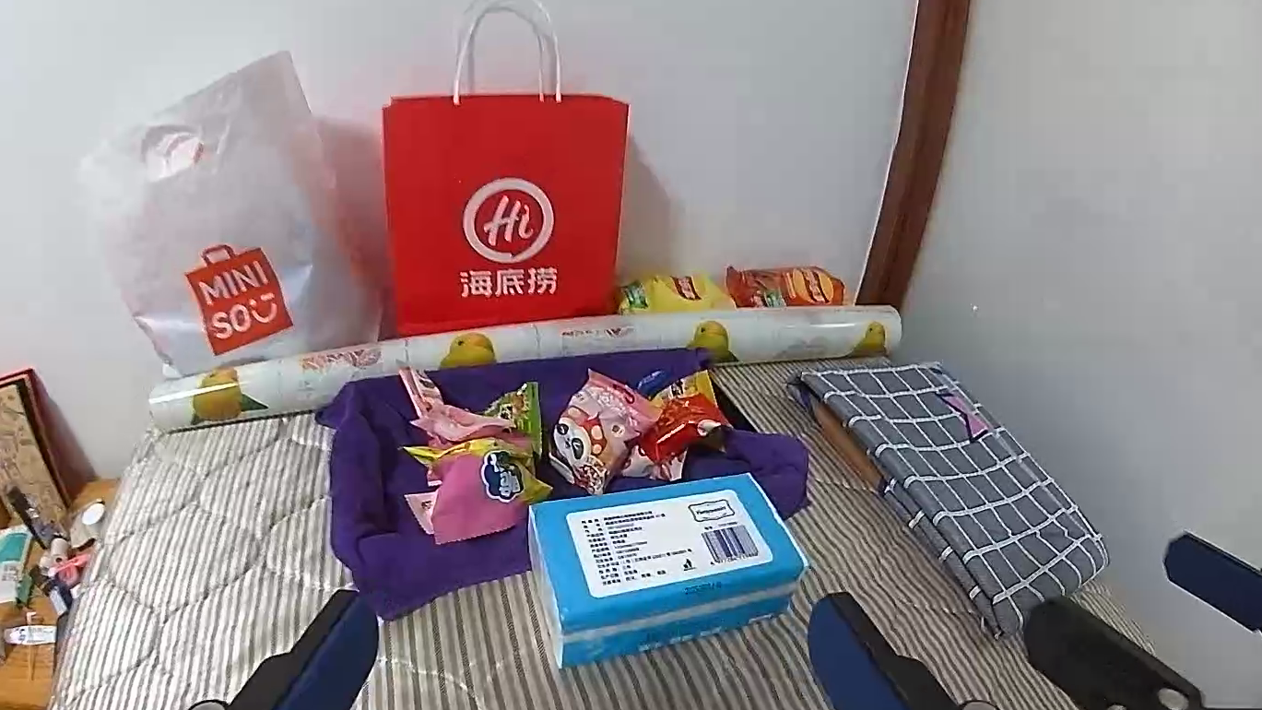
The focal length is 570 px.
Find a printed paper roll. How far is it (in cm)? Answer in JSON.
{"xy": [530, 353], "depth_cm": 52.6}
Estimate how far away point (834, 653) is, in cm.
9.9
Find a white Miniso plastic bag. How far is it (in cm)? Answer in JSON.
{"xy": [235, 242], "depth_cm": 39.9}
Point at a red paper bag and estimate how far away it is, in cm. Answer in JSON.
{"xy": [502, 206], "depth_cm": 48.8}
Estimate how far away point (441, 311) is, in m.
0.542
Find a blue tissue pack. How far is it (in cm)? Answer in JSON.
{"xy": [659, 566], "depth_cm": 31.6}
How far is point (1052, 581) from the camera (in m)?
0.353
